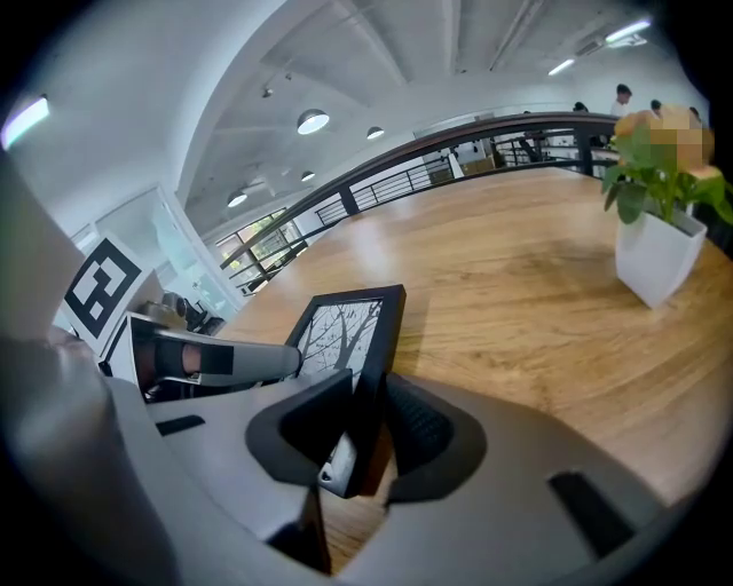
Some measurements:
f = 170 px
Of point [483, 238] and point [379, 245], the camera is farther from point [379, 245].
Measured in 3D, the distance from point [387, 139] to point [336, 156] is 67.6 inches.
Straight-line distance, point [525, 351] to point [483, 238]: 6.7 inches.
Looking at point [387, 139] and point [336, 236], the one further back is point [387, 139].
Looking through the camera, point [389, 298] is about 5.5 inches away.
